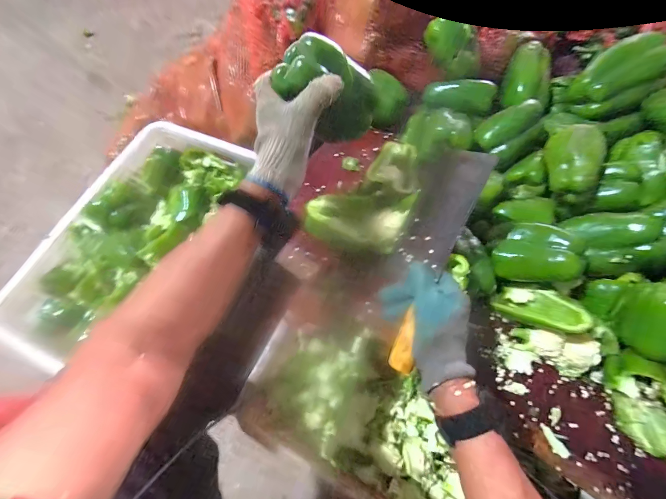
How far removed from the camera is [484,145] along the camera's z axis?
45.5cm

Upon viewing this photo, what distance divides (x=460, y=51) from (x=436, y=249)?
35.1 centimetres

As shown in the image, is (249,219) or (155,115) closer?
(249,219)

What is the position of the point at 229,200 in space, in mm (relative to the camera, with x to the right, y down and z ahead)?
(-102, -48, 289)

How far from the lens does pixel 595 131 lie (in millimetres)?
373

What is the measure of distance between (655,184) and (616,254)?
0.128 meters

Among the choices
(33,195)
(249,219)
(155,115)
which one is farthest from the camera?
(33,195)

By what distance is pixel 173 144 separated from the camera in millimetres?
726

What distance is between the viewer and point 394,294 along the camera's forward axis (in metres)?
0.378

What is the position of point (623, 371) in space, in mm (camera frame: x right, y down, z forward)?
(343, 144, 347)

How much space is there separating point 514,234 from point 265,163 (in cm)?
33.1

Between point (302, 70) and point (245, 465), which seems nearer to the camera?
point (302, 70)

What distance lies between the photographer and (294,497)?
63.4 centimetres

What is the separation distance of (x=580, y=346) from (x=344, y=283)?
34.6cm

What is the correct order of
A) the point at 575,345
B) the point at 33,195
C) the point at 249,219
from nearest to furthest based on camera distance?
the point at 249,219
the point at 575,345
the point at 33,195

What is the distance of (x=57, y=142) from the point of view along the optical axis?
1.043 m

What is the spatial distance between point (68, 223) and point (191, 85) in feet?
1.451

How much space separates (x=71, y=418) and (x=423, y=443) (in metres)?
0.448

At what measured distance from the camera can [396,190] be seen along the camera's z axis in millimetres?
427

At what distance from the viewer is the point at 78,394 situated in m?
0.193

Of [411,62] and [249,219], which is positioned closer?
[249,219]

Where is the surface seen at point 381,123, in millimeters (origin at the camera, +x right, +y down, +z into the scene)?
(86, -221, 519)

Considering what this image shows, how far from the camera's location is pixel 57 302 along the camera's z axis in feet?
1.840
